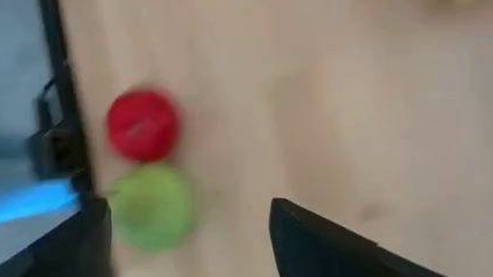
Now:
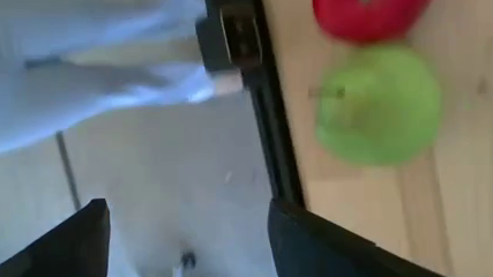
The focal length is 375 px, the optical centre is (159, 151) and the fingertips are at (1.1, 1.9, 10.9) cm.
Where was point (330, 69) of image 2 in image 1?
[125, 178]
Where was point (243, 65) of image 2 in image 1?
[65, 174]
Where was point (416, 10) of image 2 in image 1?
[170, 143]
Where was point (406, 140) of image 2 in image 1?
[171, 228]
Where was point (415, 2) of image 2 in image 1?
[168, 138]
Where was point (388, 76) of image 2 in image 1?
[161, 185]
